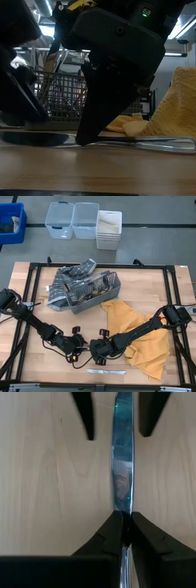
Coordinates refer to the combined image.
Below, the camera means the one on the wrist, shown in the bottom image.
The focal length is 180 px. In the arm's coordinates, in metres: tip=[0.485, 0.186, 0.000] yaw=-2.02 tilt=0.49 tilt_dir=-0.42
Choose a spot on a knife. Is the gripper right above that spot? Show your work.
Knife: pixel (121, 473)
Where the gripper would land: (126, 518)
Error right in the image ≈ -0.003 m
Error up in the image ≈ 0.027 m
Image right, in the arm's axes = (cos(yaw), sin(yaw)) = (cos(-2.02), sin(-2.02)) = (-0.434, -0.901)
Image up, in the arm's axes = (-sin(yaw), cos(yaw)) = (0.901, -0.434)
Move = error right × image right + error up × image up = -0.003 × (-0.434, -0.901) + 0.027 × (0.901, -0.434) = (0.026, -0.009) m
Target = tip + move = (0.485, 0.186) + (0.026, -0.009) = (0.511, 0.177) m
Distance to move = √(0.026² + (-0.009)²) = 0.028 m
Lined up (within 0.02 m)? 0.028 ≥ 0.02, so no
